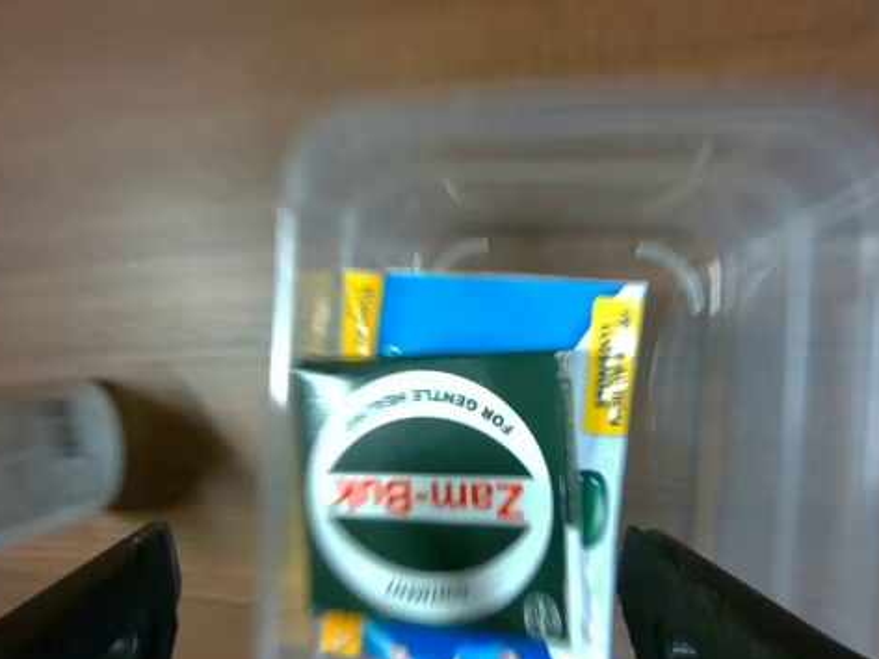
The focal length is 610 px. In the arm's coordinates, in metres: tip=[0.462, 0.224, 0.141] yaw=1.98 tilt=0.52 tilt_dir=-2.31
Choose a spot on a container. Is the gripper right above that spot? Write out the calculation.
Container: pixel (714, 193)
Going straight down, the gripper lands at: (457, 493)
Offset right in the picture ~ 0.077 m
Offset up in the picture ~ 0.091 m
Picture right, in the arm's axes = (cos(yaw), sin(yaw)) = (cos(1.98), sin(1.98)) = (-0.398, 0.917)
Picture up, in the arm's axes = (-sin(yaw), cos(yaw)) = (-0.917, -0.398)
Move = offset right * picture right + offset up * picture up = 0.077 * (-0.398, 0.917) + 0.091 * (-0.917, -0.398) = (-0.114, 0.034) m
Target = tip + move = (0.462, 0.224) + (-0.114, 0.034) = (0.348, 0.258) m
Length of the move = sqrt((-0.114)**2 + 0.034**2) = 0.119 m
Lined up (within 0.02 m)? 0.119 >= 0.02, so no
